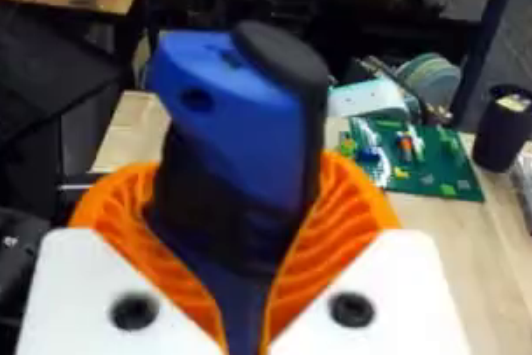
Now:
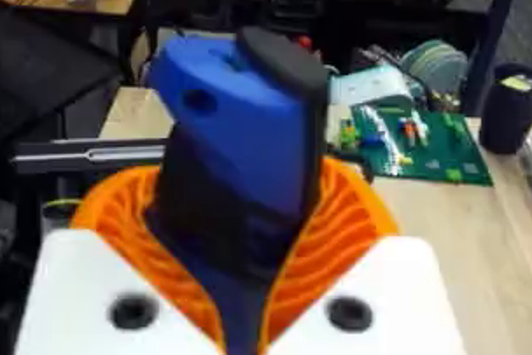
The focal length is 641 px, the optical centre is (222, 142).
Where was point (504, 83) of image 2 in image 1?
[499, 102]
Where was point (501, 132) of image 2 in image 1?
[494, 149]
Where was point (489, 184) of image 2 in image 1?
[481, 201]
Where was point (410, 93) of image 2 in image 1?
[406, 106]
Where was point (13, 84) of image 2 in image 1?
[18, 85]
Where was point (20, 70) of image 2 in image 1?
[24, 71]
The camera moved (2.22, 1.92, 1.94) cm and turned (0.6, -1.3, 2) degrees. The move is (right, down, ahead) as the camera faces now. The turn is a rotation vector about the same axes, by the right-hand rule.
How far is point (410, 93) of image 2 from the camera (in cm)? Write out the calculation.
In image 1: (406, 106)
Lens distortion: small
With the camera's turn undone = (406, 106) rotated by (-0.6, 1.3, -2) degrees = (420, 106)
Parallax in y = 106 - 93 = 13 px
Pixels from centre = 106 - 142 = -36 px
Depth = (focal length · move down - pixels from centre · move ahead) / parallax = (641 · 1.92 - (-36) · 1.94) / 13 = (1230.72 - (-69.84)) / 13 = 1300.56 / 13 = 100.0 cm
